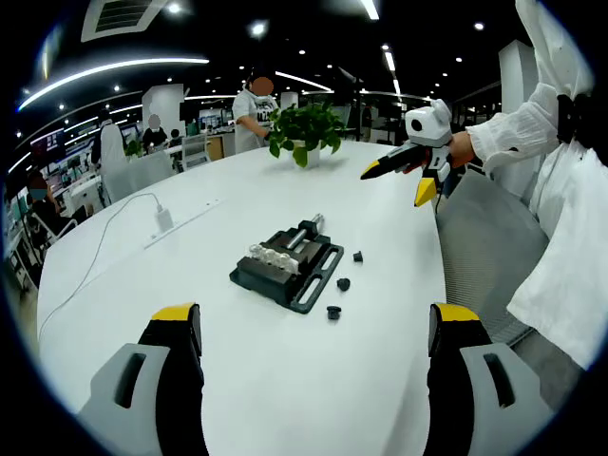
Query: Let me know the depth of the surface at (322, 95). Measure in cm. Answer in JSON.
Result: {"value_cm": 547.3}
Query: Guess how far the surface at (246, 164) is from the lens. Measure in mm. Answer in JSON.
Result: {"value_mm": 976}
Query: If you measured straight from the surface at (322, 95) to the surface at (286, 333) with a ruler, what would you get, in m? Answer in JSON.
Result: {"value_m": 6.698}
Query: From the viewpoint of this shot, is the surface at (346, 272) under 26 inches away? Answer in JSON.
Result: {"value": true}
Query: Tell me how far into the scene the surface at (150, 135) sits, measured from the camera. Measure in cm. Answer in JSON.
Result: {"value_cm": 281.2}
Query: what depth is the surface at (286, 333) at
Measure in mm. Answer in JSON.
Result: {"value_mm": 209}
